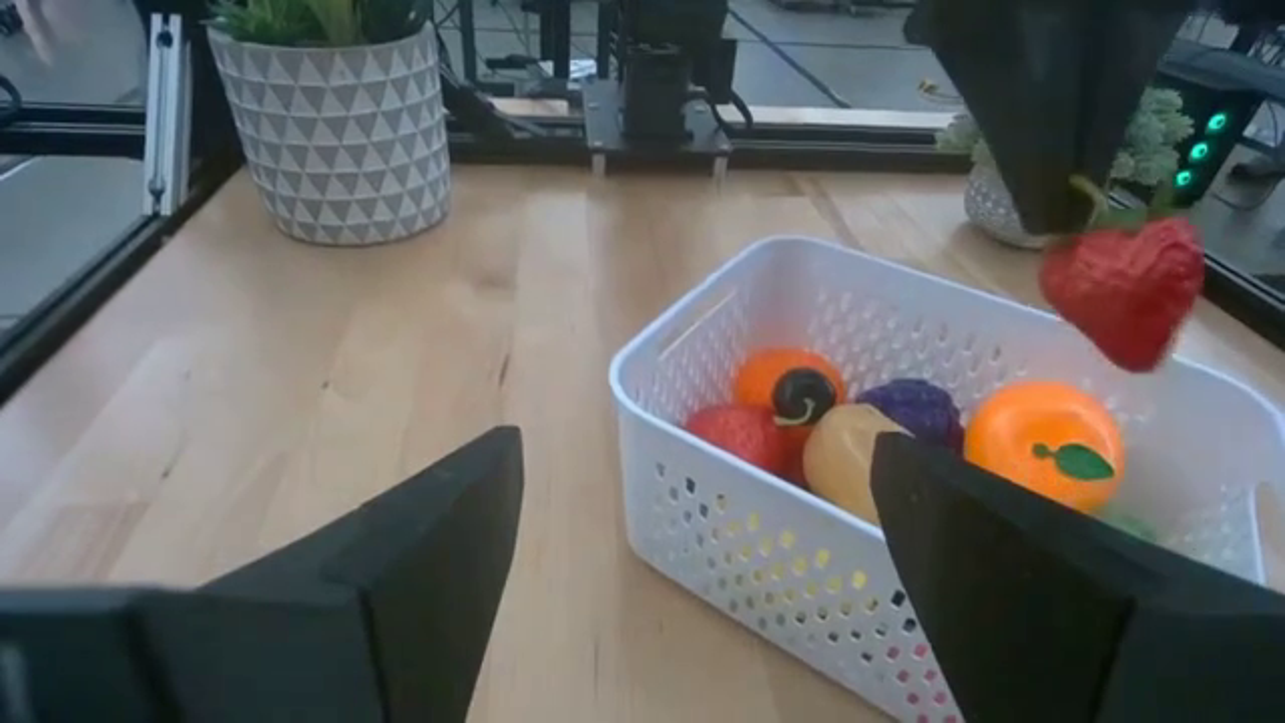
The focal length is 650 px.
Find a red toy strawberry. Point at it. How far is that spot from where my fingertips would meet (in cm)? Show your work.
Where the fingertips would meet: pixel (703, 467), depth ~ 10.9 cm
Red toy strawberry: pixel (1121, 288), depth ~ 14.9 cm
Forward = object depth - fingertip depth = 14.9 - 10.9 = 4.0 cm
Right of the fingertips ~ 10.1 cm
Down from the fingertips ~ -3.4 cm
Straight-line distance = sqrt(forward**2 + right**2 + down**2) = sqrt(4.0**2 + 10.1**2 + (-3.4)**2) = 11.4 cm
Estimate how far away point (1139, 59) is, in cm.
16.8
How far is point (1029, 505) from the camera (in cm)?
7.7
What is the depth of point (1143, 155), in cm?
42.6
